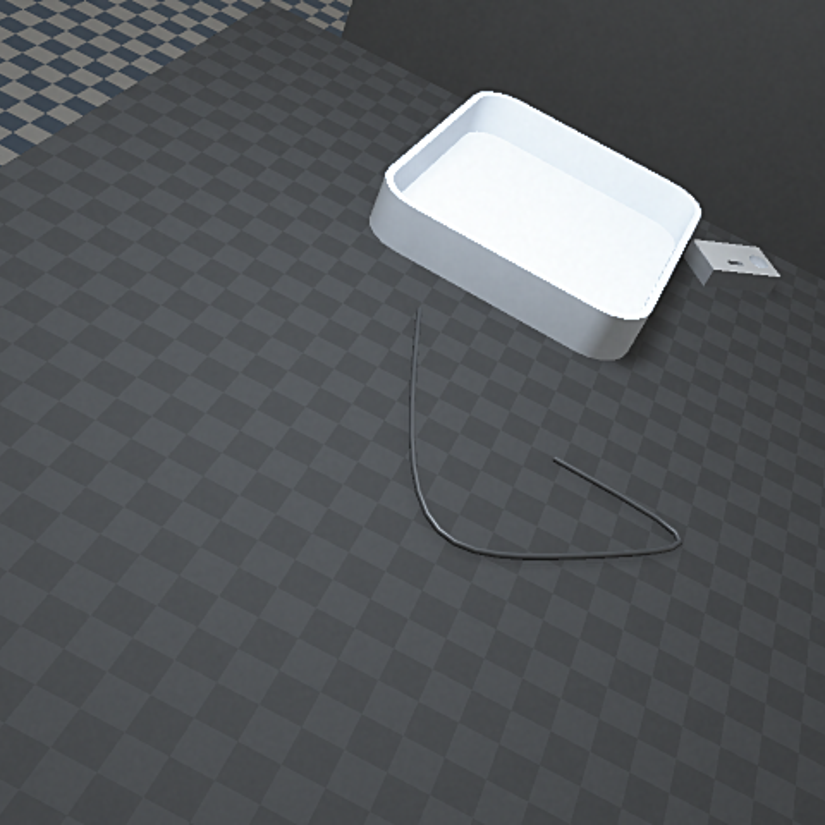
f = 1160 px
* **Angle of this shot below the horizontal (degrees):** 39
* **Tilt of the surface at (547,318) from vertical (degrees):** 0
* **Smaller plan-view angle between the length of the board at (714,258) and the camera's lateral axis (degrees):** 17
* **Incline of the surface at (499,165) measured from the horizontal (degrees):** 0
